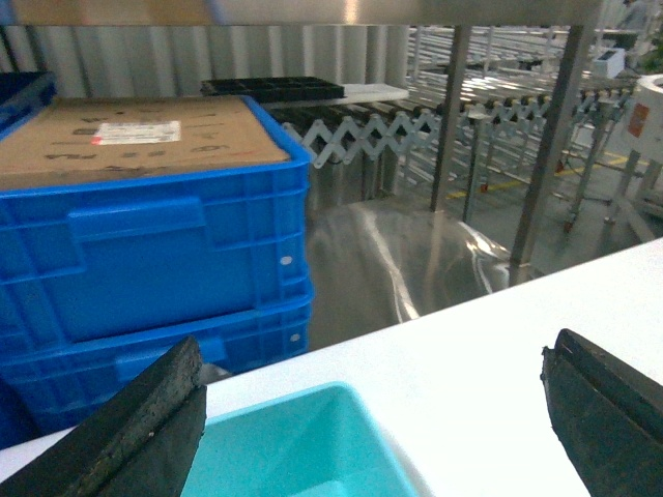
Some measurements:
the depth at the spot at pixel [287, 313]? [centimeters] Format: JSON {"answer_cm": 46.5}
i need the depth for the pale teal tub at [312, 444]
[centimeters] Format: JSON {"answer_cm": 29.9}
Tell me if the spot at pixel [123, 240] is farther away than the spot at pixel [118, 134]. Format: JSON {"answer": false}
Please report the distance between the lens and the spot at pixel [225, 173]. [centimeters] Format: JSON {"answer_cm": 36.5}
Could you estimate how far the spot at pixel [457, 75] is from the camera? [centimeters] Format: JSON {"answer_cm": 111.2}
